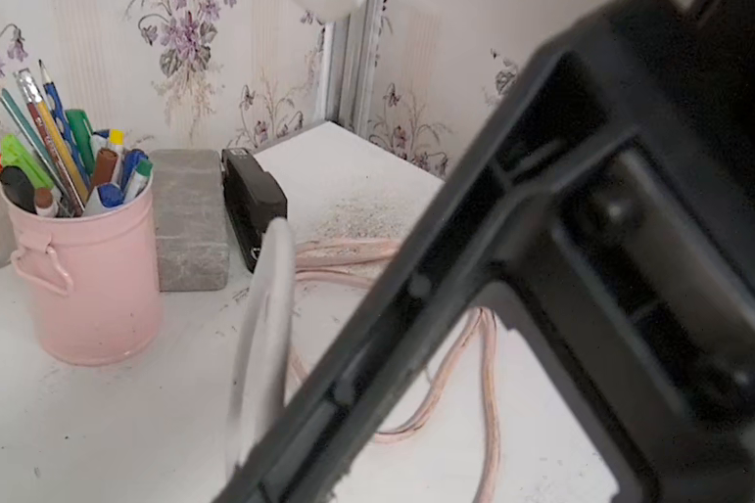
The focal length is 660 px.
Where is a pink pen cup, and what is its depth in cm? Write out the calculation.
Pixel: (81, 262)
Endpoints: (30, 287), (157, 272)
Span in pixels = √((157 - 30)² + (287 - 272)²) = 128 px
True span ≈ 8.1 cm
Distance from the camera = focal length × true span / span in pixels = 660 × 8.1 / 128 = 41.8 cm
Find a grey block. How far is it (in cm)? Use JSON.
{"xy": [193, 221], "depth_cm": 54.1}
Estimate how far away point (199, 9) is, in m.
0.617
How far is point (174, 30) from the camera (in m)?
0.609
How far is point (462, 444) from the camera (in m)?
0.446
